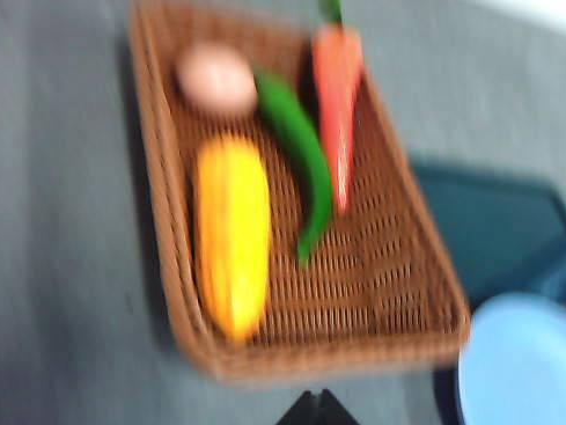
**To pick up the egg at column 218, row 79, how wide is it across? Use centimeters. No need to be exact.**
I'd say 6 cm.

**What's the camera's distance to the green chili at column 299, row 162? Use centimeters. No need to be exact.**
Maybe 40 cm.

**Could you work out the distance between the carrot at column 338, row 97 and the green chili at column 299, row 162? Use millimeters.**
Around 63 mm.

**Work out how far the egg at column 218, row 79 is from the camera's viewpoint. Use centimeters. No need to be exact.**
I'd estimate 38 cm.

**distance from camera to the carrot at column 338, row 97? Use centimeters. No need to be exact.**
About 41 cm.

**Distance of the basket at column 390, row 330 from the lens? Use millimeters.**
It's roughly 363 mm from the lens.

